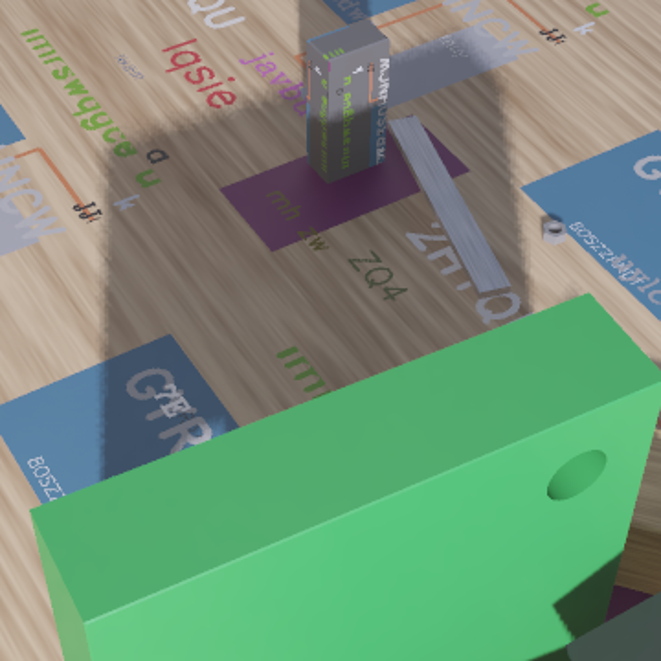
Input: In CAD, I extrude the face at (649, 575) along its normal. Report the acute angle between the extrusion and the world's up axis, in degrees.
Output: 90
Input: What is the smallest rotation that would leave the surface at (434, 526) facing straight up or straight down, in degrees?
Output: 90
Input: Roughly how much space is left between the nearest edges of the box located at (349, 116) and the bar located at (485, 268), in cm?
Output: 1
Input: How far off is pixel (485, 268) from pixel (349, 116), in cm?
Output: 9
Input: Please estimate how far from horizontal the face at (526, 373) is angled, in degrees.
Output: 0
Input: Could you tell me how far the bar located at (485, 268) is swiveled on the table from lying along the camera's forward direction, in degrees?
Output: 18
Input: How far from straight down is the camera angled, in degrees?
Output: 44
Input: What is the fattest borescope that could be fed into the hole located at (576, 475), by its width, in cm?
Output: 2
